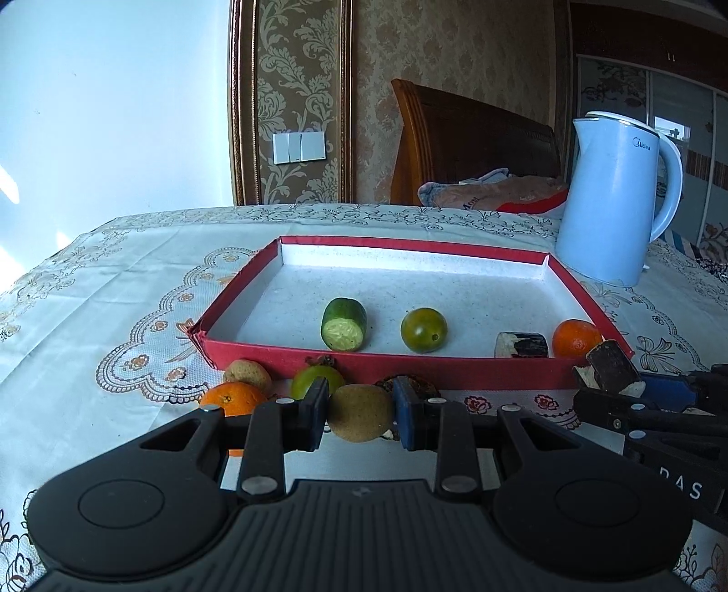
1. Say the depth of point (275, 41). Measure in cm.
Around 72.3 cm
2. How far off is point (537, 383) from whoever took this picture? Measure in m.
Around 0.210 m
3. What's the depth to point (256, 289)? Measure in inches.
Around 12.5 in
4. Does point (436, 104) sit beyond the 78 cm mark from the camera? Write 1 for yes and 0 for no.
1
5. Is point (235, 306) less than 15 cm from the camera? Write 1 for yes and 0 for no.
0
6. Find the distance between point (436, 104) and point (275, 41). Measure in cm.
Around 71.5 cm
